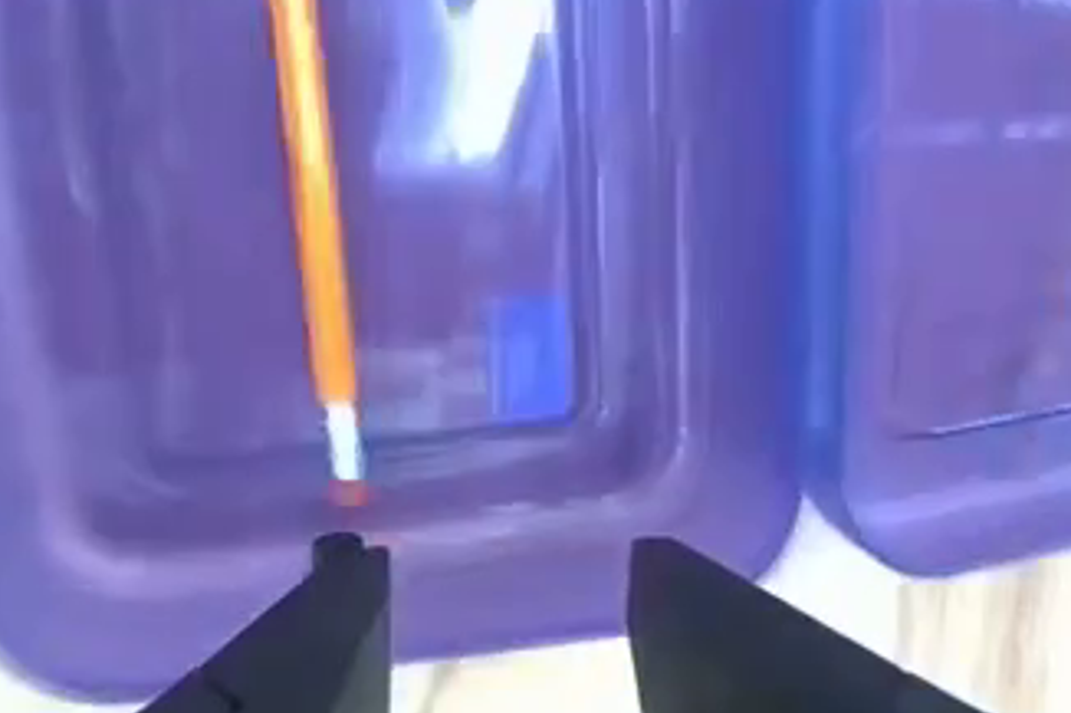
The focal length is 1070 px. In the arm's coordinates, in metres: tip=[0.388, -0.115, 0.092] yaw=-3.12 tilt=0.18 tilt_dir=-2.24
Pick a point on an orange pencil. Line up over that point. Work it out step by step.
Orange pencil: pixel (317, 257)
Going straight down, the gripper lands at: (409, 377)
Gap right in the image ≈ -0.017 m
Gap up in the image ≈ 0.023 m
Image right, in the arm's axes = (cos(yaw), sin(yaw)) = (cos(-3.12), sin(-3.12)) = (-1.000, -0.022)
Image up, in the arm's axes = (-sin(yaw), cos(yaw)) = (0.022, -1.000)
Move = gap right × image right + gap up × image up = -0.017 × (-1.000, -0.022) + 0.023 × (0.022, -1.000) = (0.018, -0.023) m
New position = tip + move = (0.388, -0.115) + (0.018, -0.023) = (0.406, -0.138) m
Length of the move = √(0.018² + (-0.023)²) = 0.029 m
Lined up before moving (within 0.02 m)? 0.029 ≥ 0.02, so no
